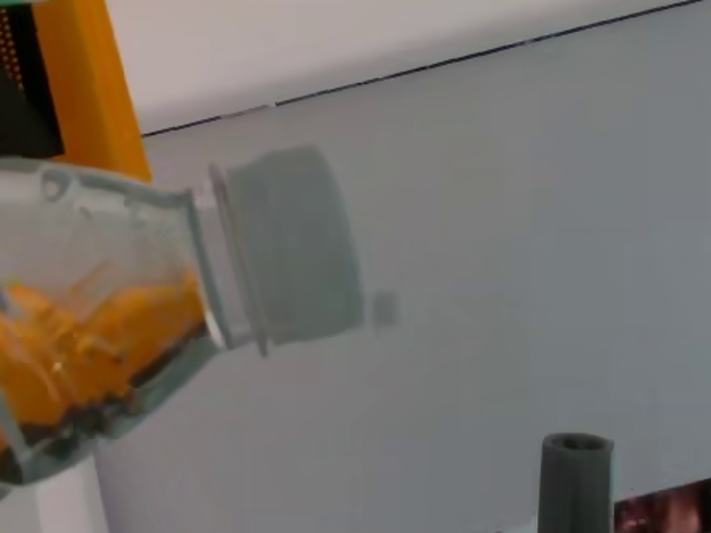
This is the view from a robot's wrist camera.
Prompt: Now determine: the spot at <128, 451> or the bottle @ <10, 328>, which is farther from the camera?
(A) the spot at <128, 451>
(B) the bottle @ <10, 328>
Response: A

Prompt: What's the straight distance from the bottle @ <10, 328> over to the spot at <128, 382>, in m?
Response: 0.021 m

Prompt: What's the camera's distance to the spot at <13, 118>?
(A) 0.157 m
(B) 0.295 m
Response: B

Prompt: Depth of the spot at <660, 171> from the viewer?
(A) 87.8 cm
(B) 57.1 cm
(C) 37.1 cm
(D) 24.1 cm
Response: A

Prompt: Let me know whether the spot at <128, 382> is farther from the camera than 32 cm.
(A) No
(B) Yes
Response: A

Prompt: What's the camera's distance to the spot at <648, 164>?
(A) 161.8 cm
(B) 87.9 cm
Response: B

